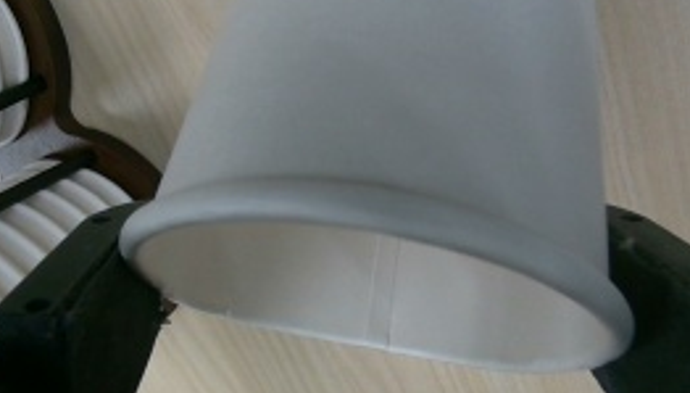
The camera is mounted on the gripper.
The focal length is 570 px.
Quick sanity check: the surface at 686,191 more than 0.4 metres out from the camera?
no

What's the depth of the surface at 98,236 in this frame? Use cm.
approx. 8.2 centimetres

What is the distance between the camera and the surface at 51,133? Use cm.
approx. 24.4 centimetres

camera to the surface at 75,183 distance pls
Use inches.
approx. 9.0 inches

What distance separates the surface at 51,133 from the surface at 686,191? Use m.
approx. 0.246 metres

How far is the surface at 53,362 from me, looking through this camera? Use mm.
approx. 64 millimetres

